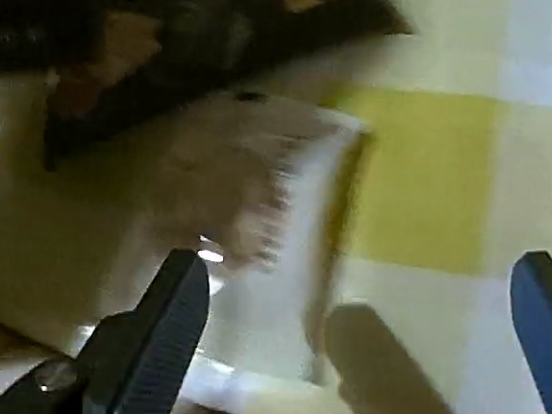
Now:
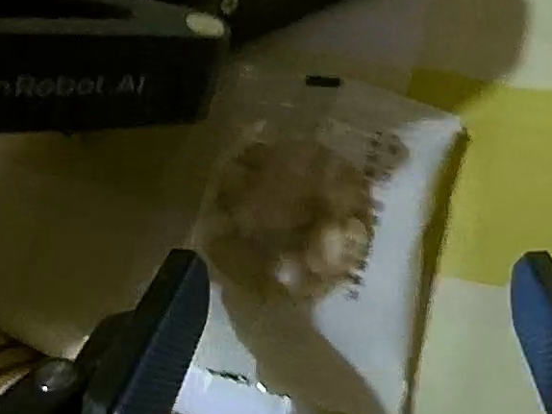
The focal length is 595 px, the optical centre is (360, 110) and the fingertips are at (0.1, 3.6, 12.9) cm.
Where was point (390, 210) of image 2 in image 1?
[299, 199]
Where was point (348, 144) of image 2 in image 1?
[266, 146]
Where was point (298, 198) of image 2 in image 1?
[225, 192]
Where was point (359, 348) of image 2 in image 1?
[273, 316]
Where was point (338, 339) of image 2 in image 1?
[256, 310]
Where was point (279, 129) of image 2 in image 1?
[212, 137]
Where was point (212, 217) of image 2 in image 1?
[158, 213]
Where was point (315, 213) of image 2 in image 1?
[237, 204]
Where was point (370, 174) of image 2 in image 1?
[284, 169]
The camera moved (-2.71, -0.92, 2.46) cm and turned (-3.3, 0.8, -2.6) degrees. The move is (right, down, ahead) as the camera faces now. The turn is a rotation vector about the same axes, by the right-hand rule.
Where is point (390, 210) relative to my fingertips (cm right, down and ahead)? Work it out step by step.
Same point in image 1: (299, 199)
Lens distortion: small
Without the rotation = (299, 199) rotated by (3.3, -0.8, 2.6) degrees = (288, 161)
Disparity in x = 288 − 390 = -102 px
Pixels from centre = 288 − 360 = -72 px
Depth = (focal length × move right − pixels from centre × move ahead) ÷ disparity = (595 × (-2.71) − (-72) × 2.46) ÷ (-102) = (-1612.45 − (-177.12)) ÷ (-102) = -1435.33 ÷ (-102) = 14.1 cm
Right of the camera = (x − centre x) × depth ÷ focal length = (390 − 360) × 14.1 ÷ 595 = 0.7 cm
Down from the camera = (y − centre y) × depth ÷ focal length = (210 − 110) × 14.1 ÷ 595 = 2.4 cm
Offset = (right, down, depth) − fingertips = (0.7, 2.4, 14.1) − (0.1, 3.6, 12.9) = (0.6, -1.2, 1.2) cm
Between the fingers? maybe
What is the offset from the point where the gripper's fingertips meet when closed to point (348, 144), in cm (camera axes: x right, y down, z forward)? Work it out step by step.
Same point in image 1: (266, 146)
Lens distortion: small
Without the rotation = (266, 146) rotated by (3.3, -0.8, 2.6) degrees = (257, 107)
Disparity in x = 257 − 348 = -91 px
Pixels from centre = 257 − 360 = -103 px
Depth = (focal length × move right − pixels from centre × move ahead) ÷ disparity = (595 × (-2.71) − (-103) × 2.46) ÷ (-91) = (-1612.45 − (-253.38)) ÷ (-91) = -1359.07 ÷ (-91) = 14.9 cm
Right of the camera = (x − centre x) × depth ÷ focal length = (348 − 360) × 14.9 ÷ 595 = -0.3 cm
Down from the camera = (y − centre y) × depth ÷ focal length = (144 − 110) × 14.9 ÷ 595 = 0.9 cm
Offset = (right, down, depth) − fingertips = (-0.3, 0.9, 14.9) − (0.1, 3.6, 12.9) = (-0.4, -2.7, 2.0) cm
Between the fingers? no
